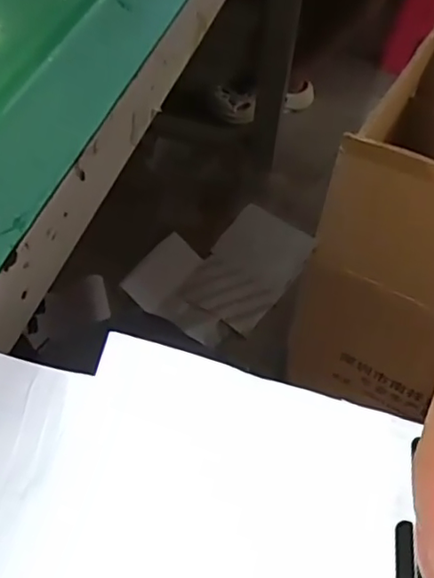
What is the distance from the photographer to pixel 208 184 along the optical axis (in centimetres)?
133.2

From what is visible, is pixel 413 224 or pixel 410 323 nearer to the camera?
pixel 413 224

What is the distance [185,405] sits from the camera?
0.269 metres

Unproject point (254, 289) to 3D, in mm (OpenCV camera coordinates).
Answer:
(73, 0, 1145)

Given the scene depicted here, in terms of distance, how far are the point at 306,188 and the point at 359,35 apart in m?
0.502

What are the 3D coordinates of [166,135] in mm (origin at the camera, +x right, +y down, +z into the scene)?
(-112, -342, 1296)

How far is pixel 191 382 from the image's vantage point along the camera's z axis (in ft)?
0.895

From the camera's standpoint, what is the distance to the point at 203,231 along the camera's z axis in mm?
1191

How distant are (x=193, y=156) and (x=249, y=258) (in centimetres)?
29.9

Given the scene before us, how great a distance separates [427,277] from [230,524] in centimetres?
45.2

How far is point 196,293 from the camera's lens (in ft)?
3.710

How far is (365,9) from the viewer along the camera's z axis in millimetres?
1434

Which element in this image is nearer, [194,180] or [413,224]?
[413,224]

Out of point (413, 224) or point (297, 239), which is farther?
point (297, 239)

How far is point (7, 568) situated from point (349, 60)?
5.433 ft

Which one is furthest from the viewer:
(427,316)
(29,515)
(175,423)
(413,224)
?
(427,316)

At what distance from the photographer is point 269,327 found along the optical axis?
1.092 meters

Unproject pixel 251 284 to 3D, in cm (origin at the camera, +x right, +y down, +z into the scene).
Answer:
(6.6, -1.0, 115.2)

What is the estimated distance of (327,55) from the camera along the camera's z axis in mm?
1609

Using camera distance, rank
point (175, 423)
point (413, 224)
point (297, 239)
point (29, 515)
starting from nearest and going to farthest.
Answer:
1. point (29, 515)
2. point (175, 423)
3. point (413, 224)
4. point (297, 239)

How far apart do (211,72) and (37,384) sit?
1304 mm

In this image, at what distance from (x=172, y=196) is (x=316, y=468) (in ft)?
3.461

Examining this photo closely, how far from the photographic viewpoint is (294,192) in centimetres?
134.2
